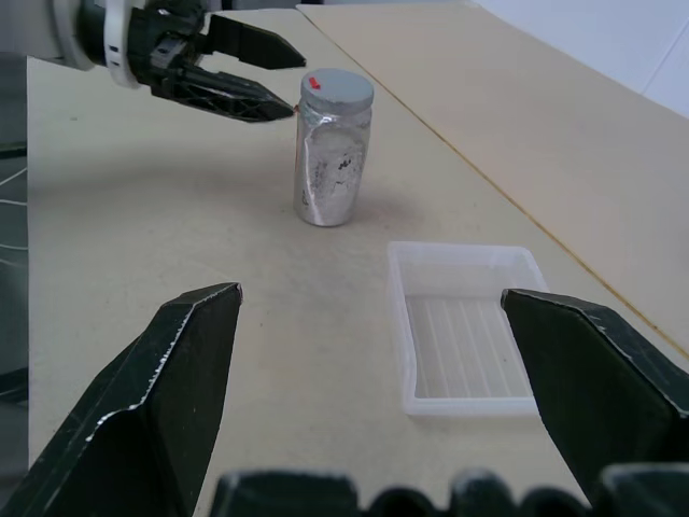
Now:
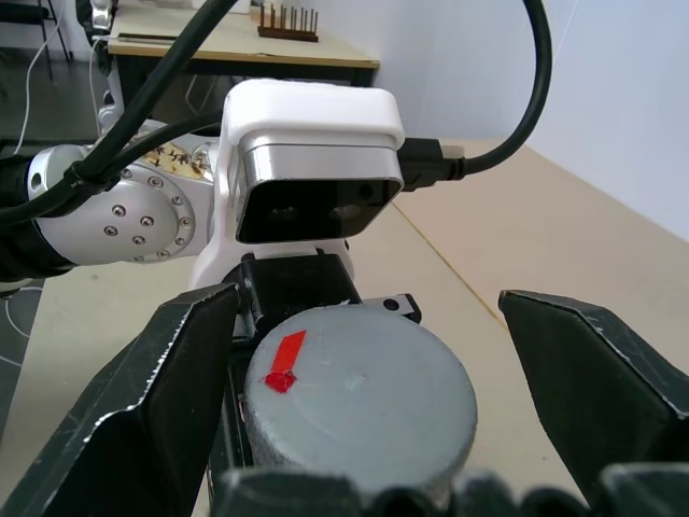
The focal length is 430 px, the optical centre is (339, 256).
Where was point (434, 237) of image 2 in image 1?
[385, 78]
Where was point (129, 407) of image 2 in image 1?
on the gripper
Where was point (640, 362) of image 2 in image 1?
on the gripper
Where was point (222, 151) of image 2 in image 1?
out of view
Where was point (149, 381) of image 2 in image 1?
on the gripper
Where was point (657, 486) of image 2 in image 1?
on the gripper
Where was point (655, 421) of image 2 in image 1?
on the gripper
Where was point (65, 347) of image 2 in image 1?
[53, 163]
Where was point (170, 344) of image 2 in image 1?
on the gripper
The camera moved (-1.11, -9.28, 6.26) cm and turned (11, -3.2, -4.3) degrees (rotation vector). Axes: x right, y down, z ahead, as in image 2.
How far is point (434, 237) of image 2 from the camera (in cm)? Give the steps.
Match in image 1: (385, 78)
Lens distortion: small
With the camera's turn undone = (385, 78) rotated by (-11, 3.2, 4.3) degrees = (416, 172)
Disparity in y = 172 - 237 = -65 px
Pixels from centre = 172 - 256 = -84 px
Depth = (focal length × move down - pixels from centre × move ahead) / disparity = (430 × (-9.28) - (-84) × 6.26) / (-65) = (-3990.4 - (-525.84)) / (-65) = -3464.56 / (-65) = 53.3 cm
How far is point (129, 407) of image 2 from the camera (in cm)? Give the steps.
Match in image 1: it moves with the camera, so can't triangulate
Depth by eye ≈ 5.6 cm
